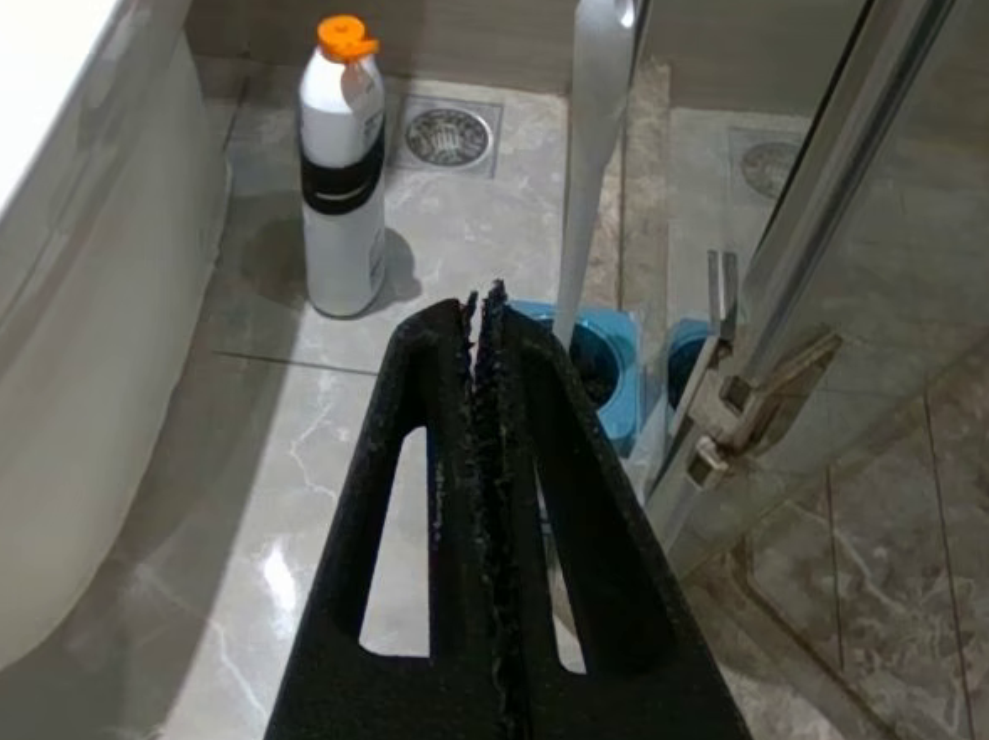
**Question:** I'm curious how wide the white bottle at (338, 89) is. A rough figure will do.
**Answer:** 6 centimetres

**Question:** What's the z-distance of the floor drain at (444, 135) from the camera? A rough figure will do.
**Answer:** 104 centimetres

